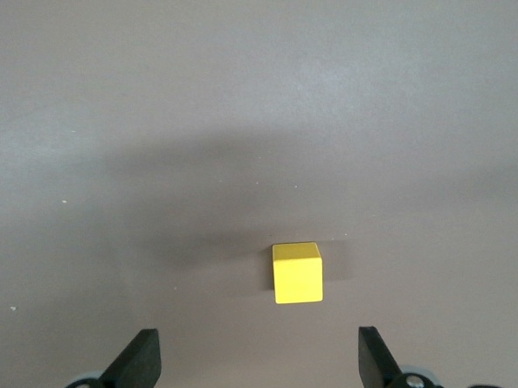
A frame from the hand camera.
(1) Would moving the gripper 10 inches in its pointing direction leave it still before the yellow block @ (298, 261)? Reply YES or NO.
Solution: NO
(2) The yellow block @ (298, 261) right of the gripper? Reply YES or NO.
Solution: YES
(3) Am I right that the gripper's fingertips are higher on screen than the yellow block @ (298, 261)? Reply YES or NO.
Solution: NO
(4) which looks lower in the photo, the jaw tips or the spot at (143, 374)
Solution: the spot at (143, 374)
